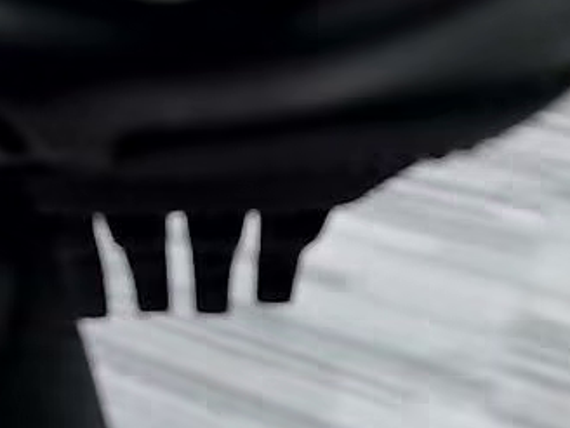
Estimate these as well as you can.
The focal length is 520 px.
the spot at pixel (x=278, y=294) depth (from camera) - 16.9 centimetres
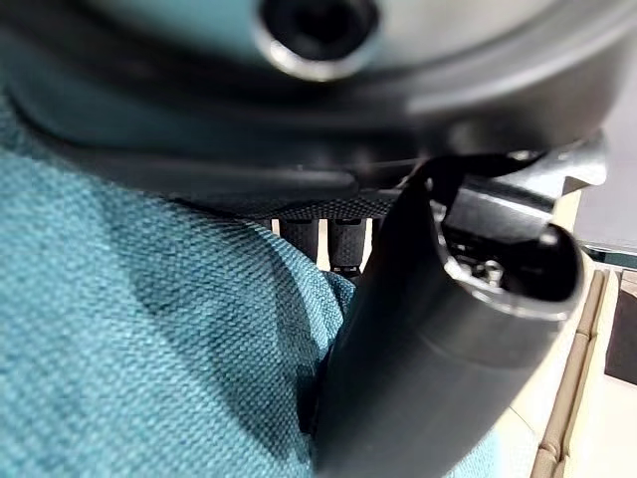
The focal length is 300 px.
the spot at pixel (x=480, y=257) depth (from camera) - 6.8 centimetres
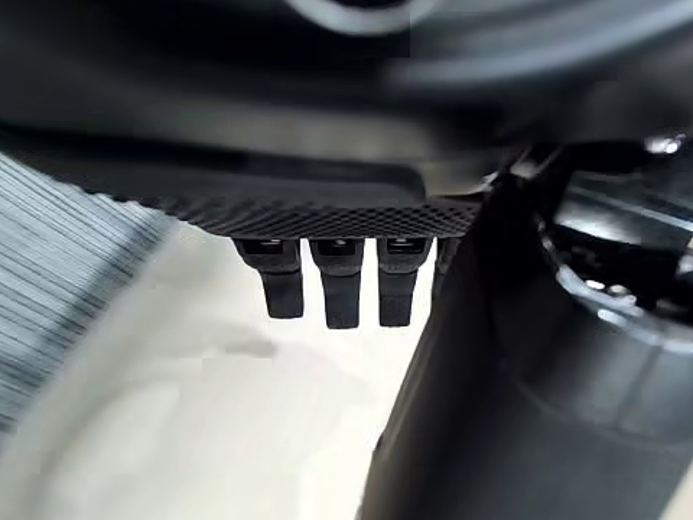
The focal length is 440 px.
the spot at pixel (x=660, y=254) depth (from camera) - 5.9 centimetres
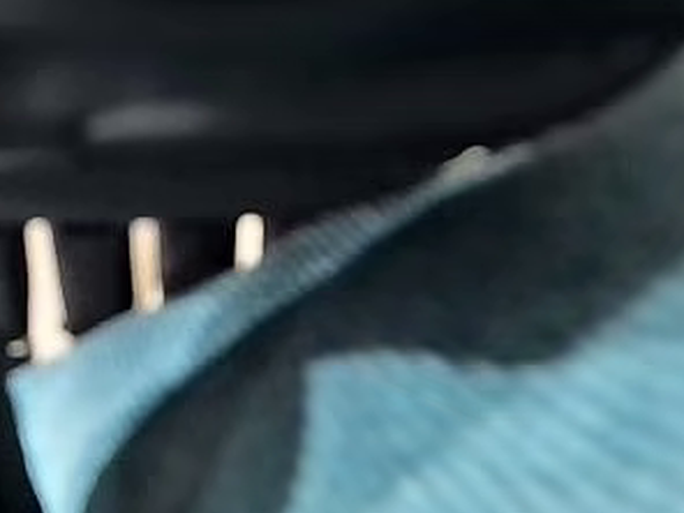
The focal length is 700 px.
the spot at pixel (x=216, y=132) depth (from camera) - 6.2 centimetres
